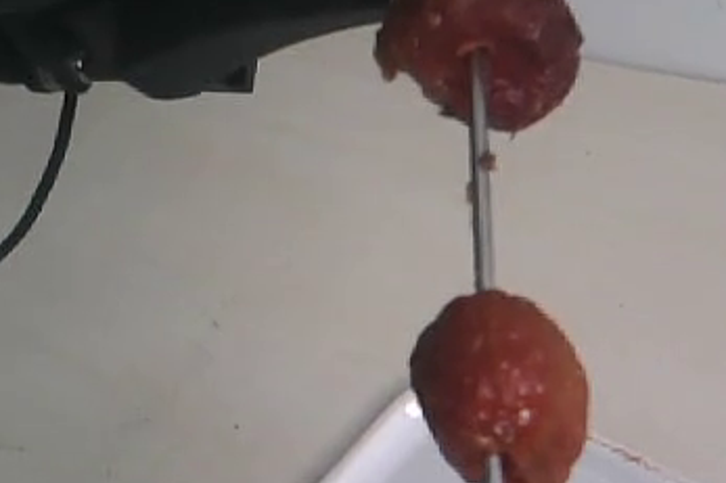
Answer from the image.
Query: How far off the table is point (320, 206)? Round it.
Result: 0.00 m
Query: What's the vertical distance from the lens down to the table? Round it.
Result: 0.32 m
